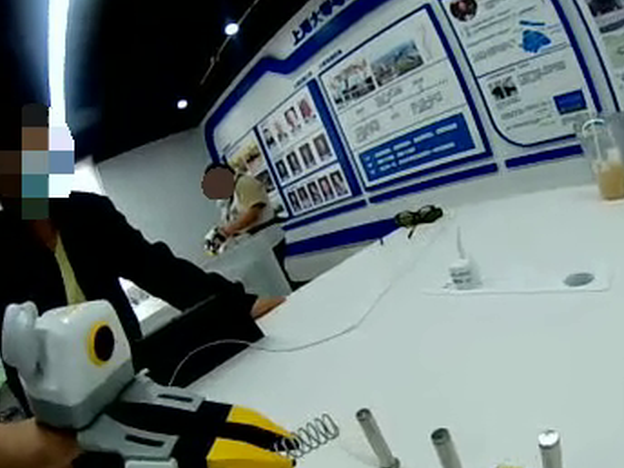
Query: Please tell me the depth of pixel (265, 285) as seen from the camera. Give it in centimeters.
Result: 157 centimetres
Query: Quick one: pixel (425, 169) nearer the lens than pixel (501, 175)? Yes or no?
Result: no
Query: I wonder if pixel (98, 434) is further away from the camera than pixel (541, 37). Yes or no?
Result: no
